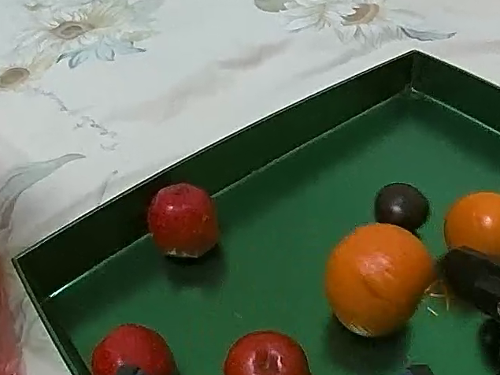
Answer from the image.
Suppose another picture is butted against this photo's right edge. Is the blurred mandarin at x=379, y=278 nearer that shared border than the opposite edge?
yes
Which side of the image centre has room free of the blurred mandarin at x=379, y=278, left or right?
left
